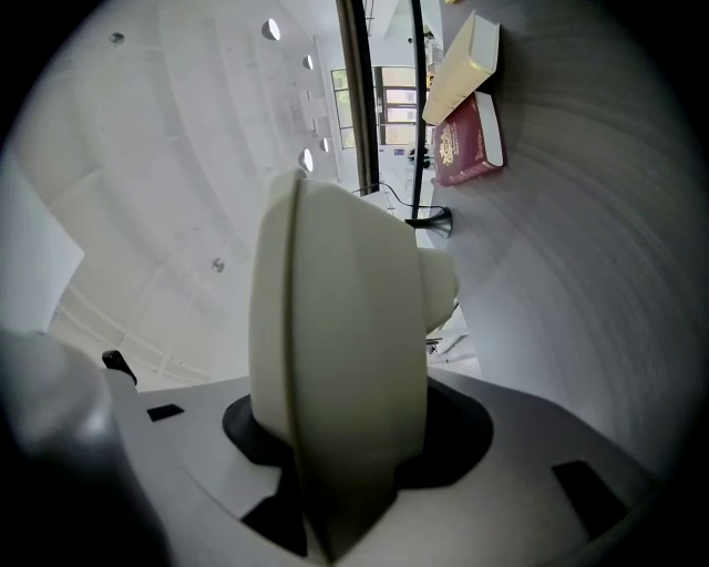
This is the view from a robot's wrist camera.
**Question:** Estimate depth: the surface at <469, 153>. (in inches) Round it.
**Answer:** 9 in

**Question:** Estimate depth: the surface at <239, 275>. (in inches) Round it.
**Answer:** 119 in

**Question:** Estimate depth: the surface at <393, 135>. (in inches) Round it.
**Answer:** 222 in

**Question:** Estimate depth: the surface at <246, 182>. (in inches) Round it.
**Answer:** 117 in

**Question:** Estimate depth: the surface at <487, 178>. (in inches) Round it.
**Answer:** 10 in

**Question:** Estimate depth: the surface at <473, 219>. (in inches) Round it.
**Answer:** 13 in

